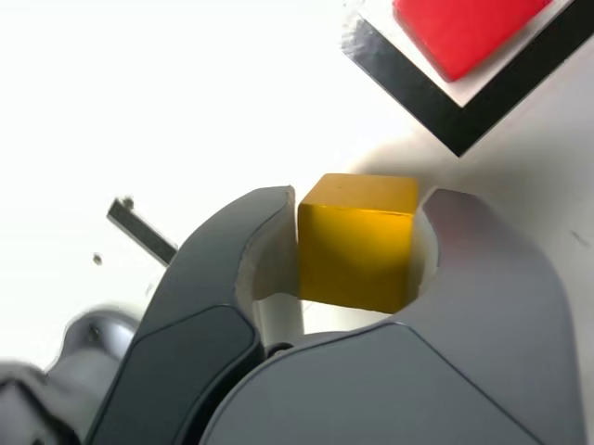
Estimate how far point (566, 250) lies from point (200, 22) in the physical scene. Answer: 0.235 meters.
How far away from the viewer does point (566, 250) sit? Answer: 0.192 meters.
Please determine how far apart point (366, 30) and point (356, 241) are. Answer: 0.120 meters.
How far do you reckon point (205, 125) is from point (102, 111)? Answer: 0.075 meters.
nearer the camera? point (200, 22) or point (356, 241) Answer: Point (356, 241).
So is point (366, 30) further from the camera than 0.1 meters, would you say? Answer: Yes.
